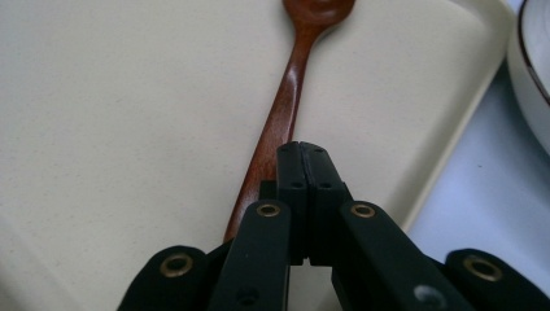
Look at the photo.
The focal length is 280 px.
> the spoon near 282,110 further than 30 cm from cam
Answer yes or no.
No
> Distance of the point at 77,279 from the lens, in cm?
Close to 9.6 cm.
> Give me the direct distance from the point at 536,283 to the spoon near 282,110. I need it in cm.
It's about 11.9 cm.
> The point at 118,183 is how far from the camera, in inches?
Approximately 4.4 in.
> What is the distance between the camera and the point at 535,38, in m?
Roughly 0.144 m.
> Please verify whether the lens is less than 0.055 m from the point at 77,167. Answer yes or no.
No
